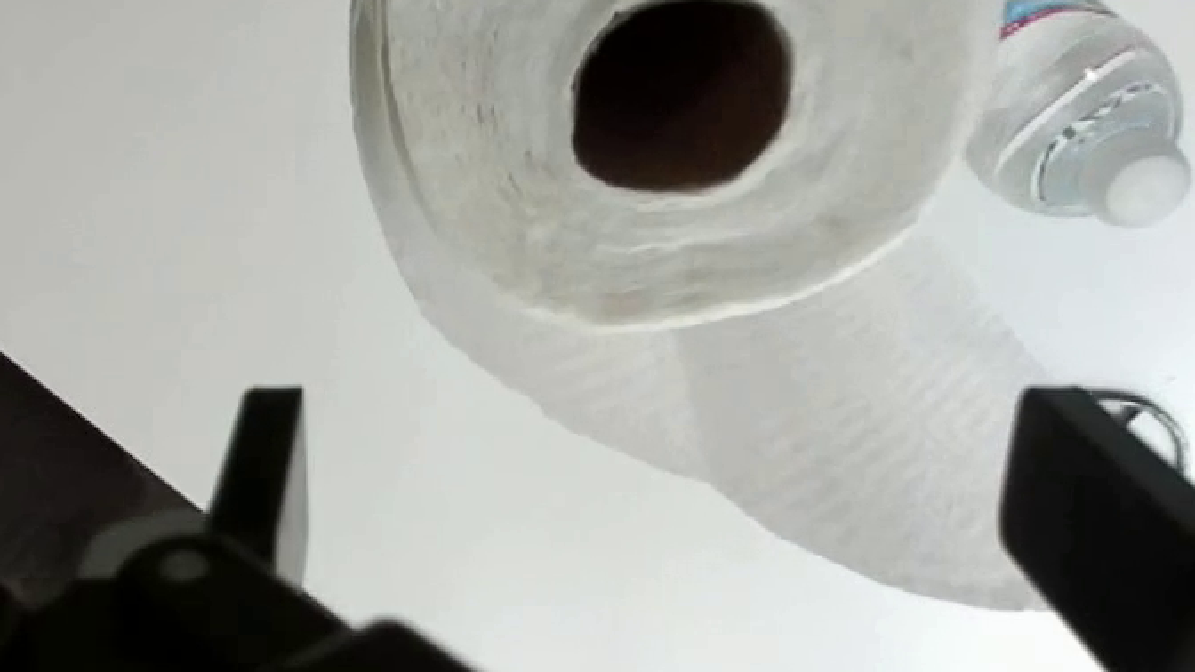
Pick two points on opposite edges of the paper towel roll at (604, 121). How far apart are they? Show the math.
Actual size: about 12.3 cm
Opposite edges: (356, 121), (970, 121)
Size in the image = 970 - 356 = 614 px
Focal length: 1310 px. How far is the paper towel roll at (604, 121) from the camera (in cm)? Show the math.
Depth = focal length * actual size / size in the image = 1310 * 12.3 / 614 = 26.2 cm
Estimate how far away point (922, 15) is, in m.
0.250
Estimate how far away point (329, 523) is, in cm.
71.3
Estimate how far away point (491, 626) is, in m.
0.764
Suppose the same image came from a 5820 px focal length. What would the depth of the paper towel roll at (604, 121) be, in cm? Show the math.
Depth = focal length * actual size / size in the image = 5820 * 12.3 / 614 = 116.6 cm
